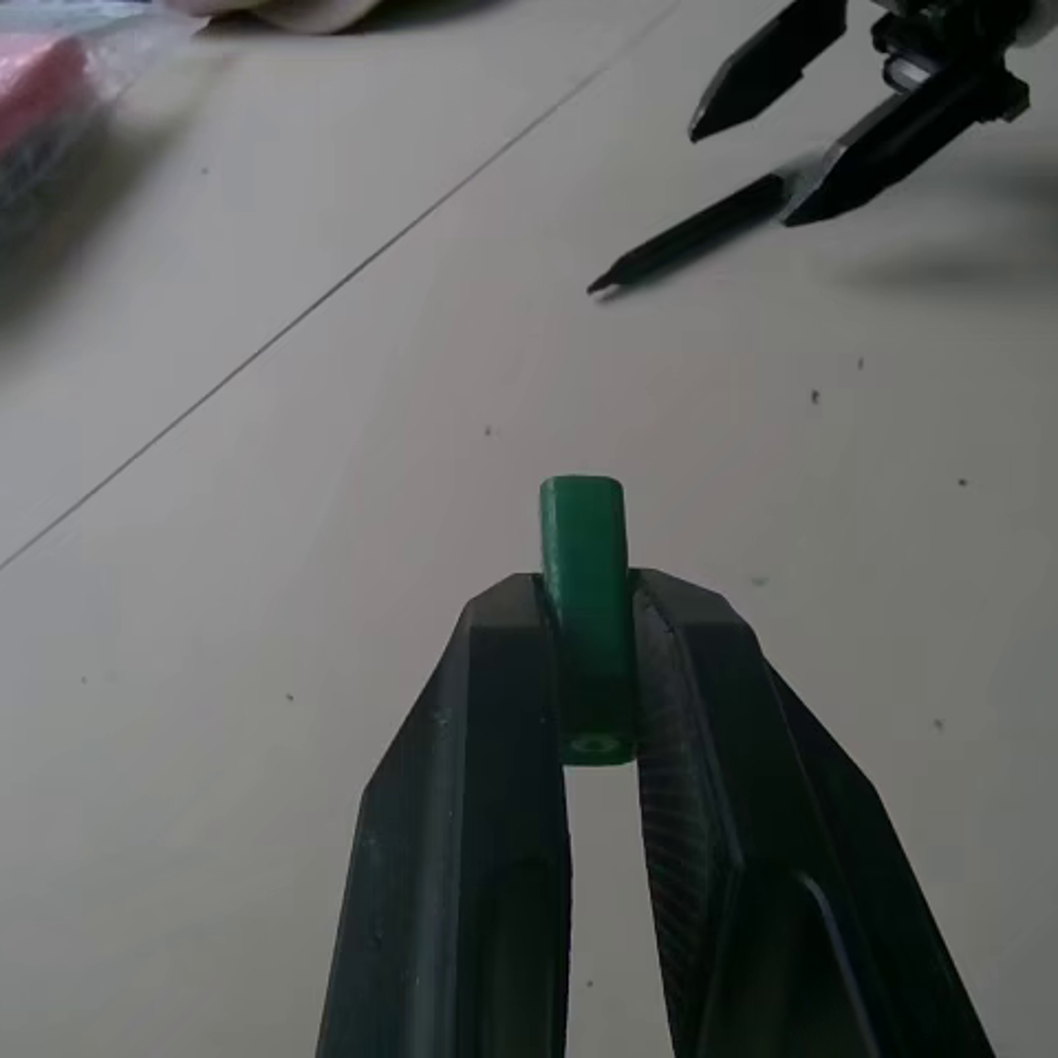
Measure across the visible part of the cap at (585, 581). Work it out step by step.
Real span ≈ 3.2 cm
Opposite edges: (578, 477), (600, 765)
Apparent span = √((600 - 578)² + (765 - 477)²) = 289 px
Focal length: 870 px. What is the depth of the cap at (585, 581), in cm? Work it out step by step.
Distance = focal length · real span / apparent span = 870 · 3.2 / 289 = 9.6 cm
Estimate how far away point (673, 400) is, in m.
0.247
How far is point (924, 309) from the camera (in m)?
0.262
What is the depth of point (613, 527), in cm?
9.6
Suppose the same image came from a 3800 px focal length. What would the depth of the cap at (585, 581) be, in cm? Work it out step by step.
Distance = focal length · real span / apparent span = 3800 · 3.2 / 289 = 42.1 cm
